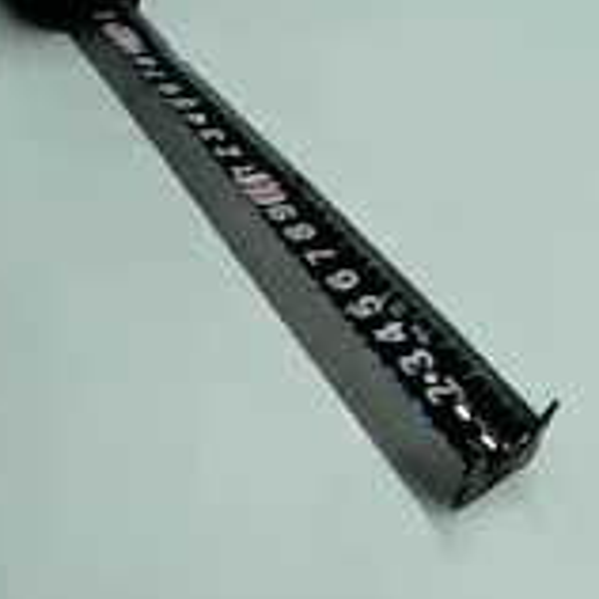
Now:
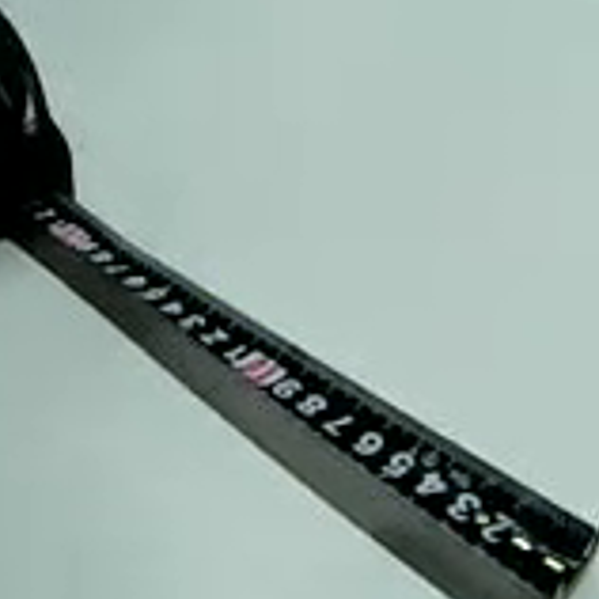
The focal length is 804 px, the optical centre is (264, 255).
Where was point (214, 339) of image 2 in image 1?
[227, 153]
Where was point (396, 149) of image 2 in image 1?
[465, 30]
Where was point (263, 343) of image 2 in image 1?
[272, 166]
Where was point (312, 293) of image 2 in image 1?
[340, 139]
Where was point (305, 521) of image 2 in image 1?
[263, 344]
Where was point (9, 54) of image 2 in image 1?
out of view
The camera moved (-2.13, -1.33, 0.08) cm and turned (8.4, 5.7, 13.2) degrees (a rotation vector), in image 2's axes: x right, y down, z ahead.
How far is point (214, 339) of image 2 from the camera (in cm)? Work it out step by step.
Match in image 1: (227, 153)
Lens distortion: small
Without the rotation = (227, 153) rotated by (-8.4, -5.7, -13.2) degrees = (138, 290)
Parallax in x = 138 - 214 = -76 px
Pixels from centre = 138 - 264 = -126 px
Depth = (focal length * move right - pixels from centre * move ahead) / parallax = (804 * (-2.13) - (-126) * 0.08) / (-76) = (-1712.52 - (-10.08)) / (-76) = -1702.44 / (-76) = 22.4 cm
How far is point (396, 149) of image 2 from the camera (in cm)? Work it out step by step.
Match in image 1: (465, 30)
Lens distortion: too large to triangulate
Depth: about 31.5 cm
